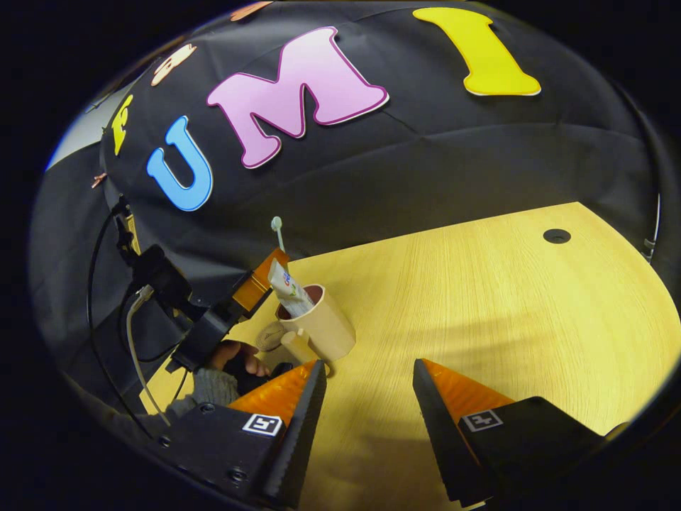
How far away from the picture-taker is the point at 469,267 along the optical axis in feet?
1.046

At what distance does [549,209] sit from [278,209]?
2.127 ft

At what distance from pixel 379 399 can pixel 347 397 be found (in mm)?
41

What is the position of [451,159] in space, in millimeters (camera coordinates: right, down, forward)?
(203, -209, 358)

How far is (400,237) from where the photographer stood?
527 millimetres

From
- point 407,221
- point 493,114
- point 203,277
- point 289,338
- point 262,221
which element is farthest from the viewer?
point 203,277

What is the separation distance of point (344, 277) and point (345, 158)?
0.282 metres

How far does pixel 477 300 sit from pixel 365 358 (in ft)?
0.559

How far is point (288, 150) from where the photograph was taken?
0.434 m

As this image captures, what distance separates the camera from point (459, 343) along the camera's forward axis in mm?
216

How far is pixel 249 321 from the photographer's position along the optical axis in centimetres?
50.7

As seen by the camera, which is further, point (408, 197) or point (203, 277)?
point (203, 277)

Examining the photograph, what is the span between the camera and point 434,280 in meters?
0.337

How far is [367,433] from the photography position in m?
0.163

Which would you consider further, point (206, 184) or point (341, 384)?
point (206, 184)

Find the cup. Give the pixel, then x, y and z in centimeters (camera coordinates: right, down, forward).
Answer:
(320, 328), at (-2.5, 10.0, 26.5)

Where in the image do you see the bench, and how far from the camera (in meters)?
(477, 298), 0.259 meters

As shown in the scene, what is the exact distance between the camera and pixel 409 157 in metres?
0.383

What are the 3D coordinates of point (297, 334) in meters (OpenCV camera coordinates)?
(-0.048, 0.096, 0.230)
